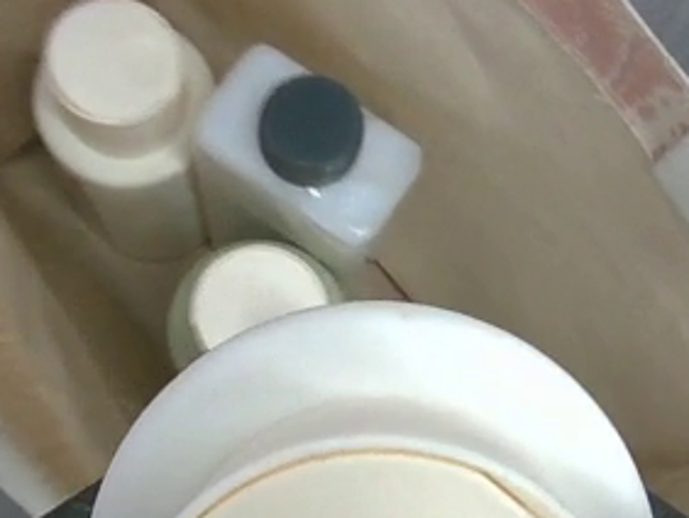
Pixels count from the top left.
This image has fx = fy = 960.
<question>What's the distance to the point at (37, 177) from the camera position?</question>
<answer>19 inches</answer>
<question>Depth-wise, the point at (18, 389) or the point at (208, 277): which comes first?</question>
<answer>the point at (18, 389)</answer>
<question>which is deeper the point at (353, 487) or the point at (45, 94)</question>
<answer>the point at (45, 94)</answer>
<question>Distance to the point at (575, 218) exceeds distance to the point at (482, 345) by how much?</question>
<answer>9 inches</answer>
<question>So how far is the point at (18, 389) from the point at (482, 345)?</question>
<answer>6 inches</answer>
